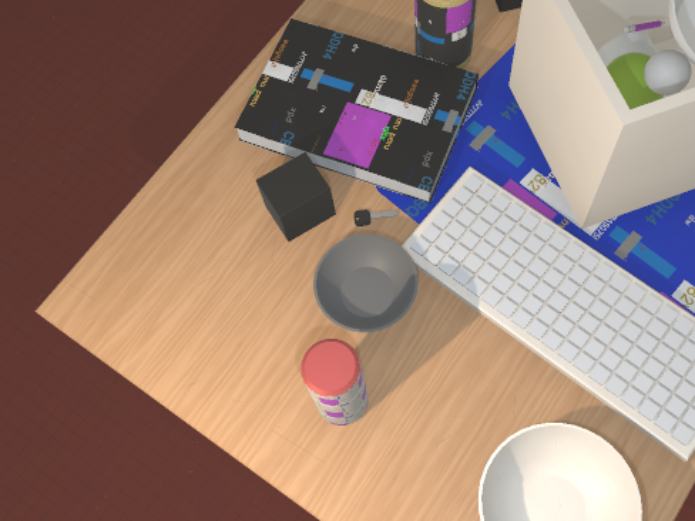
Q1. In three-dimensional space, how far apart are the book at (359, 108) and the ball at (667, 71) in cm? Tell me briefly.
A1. Approximately 34.5 centimetres.

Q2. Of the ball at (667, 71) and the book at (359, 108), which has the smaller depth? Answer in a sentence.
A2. The ball is nearer.

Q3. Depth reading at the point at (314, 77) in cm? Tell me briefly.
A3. Roughly 102.0 centimetres.

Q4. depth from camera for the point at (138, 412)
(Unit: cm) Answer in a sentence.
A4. It's about 179.3 centimetres away.

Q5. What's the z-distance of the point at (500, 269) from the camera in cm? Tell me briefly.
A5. About 92.6 centimetres.

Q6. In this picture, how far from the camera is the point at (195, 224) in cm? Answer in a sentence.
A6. I'd estimate 99.4 centimetres.

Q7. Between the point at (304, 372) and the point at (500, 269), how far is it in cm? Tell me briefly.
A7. roughly 26.2 centimetres

